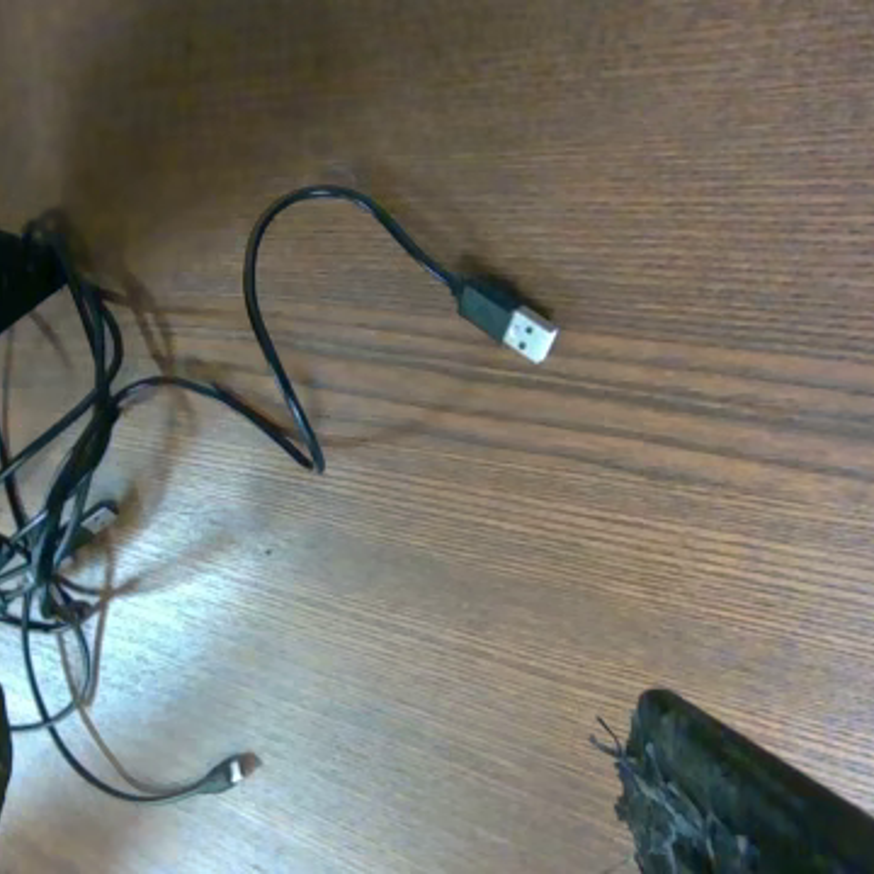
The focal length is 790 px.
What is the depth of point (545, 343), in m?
0.224
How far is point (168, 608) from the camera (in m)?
0.330
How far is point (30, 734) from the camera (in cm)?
40.1
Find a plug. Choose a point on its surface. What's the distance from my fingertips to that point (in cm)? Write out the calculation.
Where the fingertips would meet: pixel (324, 724), depth ≈ 9.5 cm
Plug: pixel (491, 304), depth ≈ 22.7 cm
Ahead = object depth − fingertip depth = 22.7 − 9.5 = 13.2 cm
Right of the fingertips ≈ 4.8 cm
Down from the fingertips ≈ -7.2 cm
Distance = √(ahead² + right² + down²) = √(13.2² + 4.8² + (-7.2)²) = 15.8 cm
